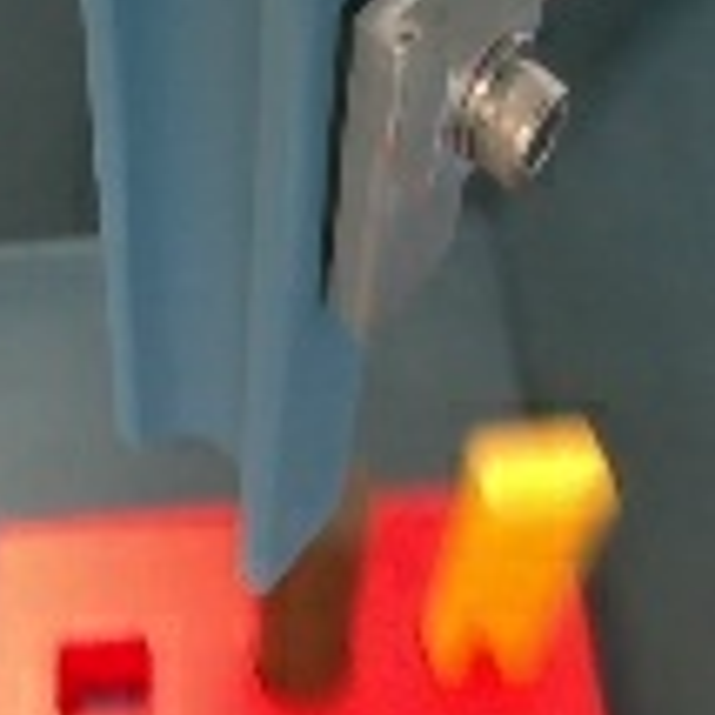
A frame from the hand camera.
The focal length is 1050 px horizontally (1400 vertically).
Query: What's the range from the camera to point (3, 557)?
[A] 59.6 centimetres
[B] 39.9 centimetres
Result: B
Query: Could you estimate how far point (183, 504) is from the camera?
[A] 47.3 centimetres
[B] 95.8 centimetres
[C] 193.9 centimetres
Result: A
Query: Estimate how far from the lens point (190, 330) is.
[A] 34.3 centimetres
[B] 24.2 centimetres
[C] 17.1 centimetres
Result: C
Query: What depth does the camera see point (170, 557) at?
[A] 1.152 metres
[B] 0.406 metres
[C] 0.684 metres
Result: B
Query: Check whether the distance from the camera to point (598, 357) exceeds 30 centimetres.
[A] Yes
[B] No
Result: A
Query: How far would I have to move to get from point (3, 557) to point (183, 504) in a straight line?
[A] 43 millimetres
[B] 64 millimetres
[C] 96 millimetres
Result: C
